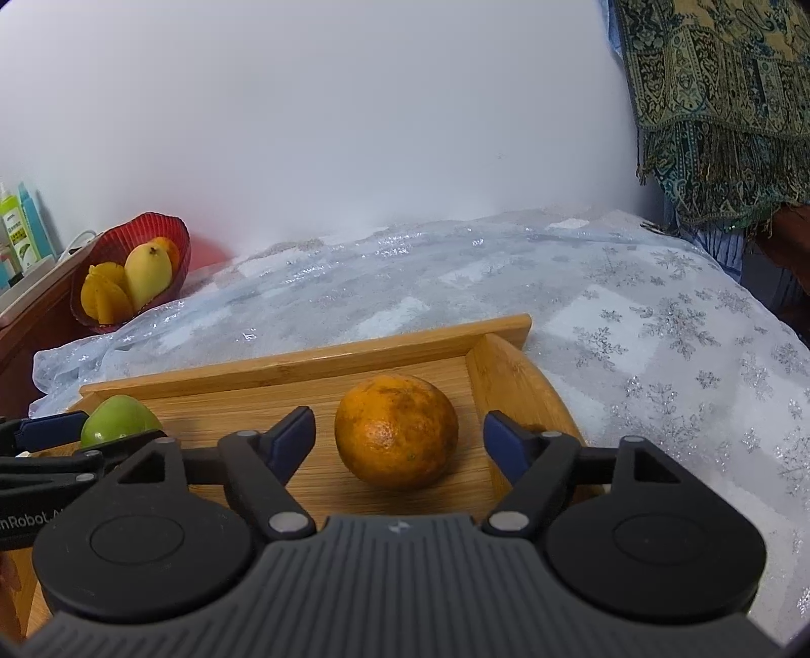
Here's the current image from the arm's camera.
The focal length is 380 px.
In the wrist camera image, does the pale blue snowflake cloth seen at (633, 314) need to be moved right or left to be at the orange seen at (396, 430)?
Answer: Left
In the image, is the orange seen at (396, 430) up or down from the pale blue snowflake cloth seen at (633, 314)?
Answer: Down
With fingers that open to 7cm, is the orange seen at (396, 430) too wide for the gripper to close around it?
Answer: Nope
If the robot picked up the orange seen at (396, 430) and carried it to the pale blue snowflake cloth seen at (633, 314), would that object end up farther from the camera or closer to it than where it started?
Answer: Farther
